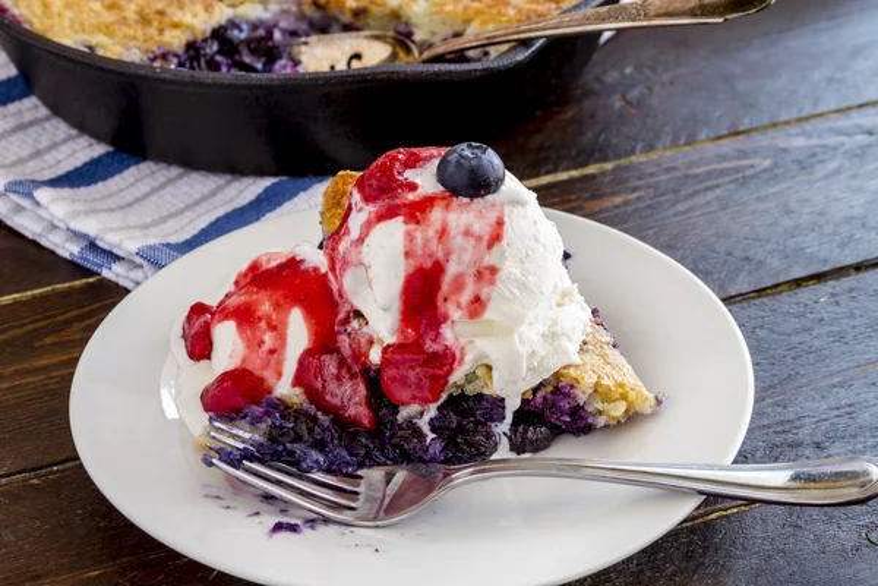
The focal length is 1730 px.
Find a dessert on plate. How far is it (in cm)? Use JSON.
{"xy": [409, 328], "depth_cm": 49.9}
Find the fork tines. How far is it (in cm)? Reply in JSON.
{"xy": [283, 476], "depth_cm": 48.0}
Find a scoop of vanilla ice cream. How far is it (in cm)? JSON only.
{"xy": [517, 296], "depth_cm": 49.9}
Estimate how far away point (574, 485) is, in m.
0.478
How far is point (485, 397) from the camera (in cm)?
50.4
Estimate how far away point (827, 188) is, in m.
0.656
